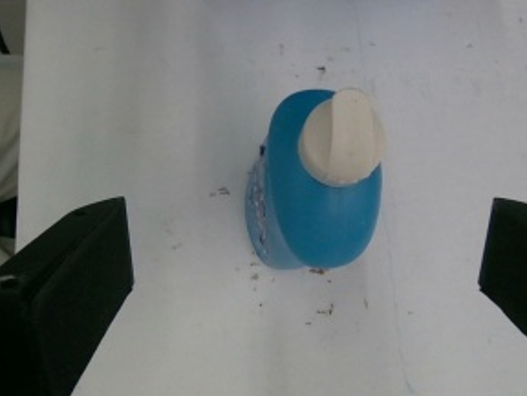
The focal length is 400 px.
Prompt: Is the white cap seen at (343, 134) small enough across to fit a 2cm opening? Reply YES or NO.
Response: NO

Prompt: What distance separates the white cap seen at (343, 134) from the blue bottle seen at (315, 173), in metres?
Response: ~0.020m

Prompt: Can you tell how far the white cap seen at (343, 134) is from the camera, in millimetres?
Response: ~144mm

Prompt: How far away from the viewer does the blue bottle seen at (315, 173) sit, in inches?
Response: ~6.2in

